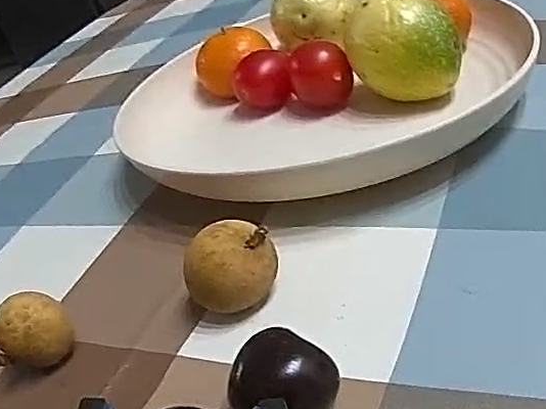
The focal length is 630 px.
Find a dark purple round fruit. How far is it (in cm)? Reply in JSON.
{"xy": [278, 364], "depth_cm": 14.3}
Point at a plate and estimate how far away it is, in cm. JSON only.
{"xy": [181, 138], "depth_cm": 30.4}
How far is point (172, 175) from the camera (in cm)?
23.0
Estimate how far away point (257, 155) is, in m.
0.266
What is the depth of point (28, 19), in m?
2.295
